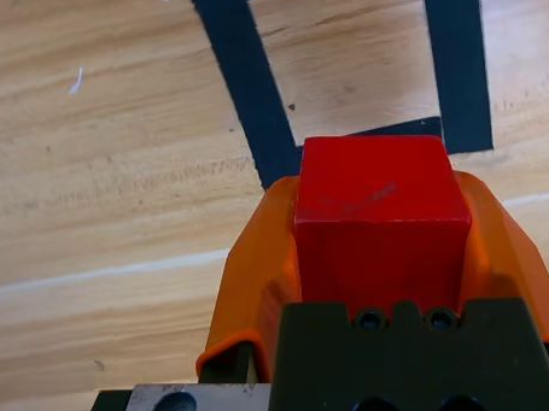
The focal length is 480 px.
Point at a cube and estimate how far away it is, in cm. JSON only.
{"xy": [380, 216], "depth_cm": 10.7}
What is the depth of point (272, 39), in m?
0.18
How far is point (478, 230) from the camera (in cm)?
10.9
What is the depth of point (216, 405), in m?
0.07
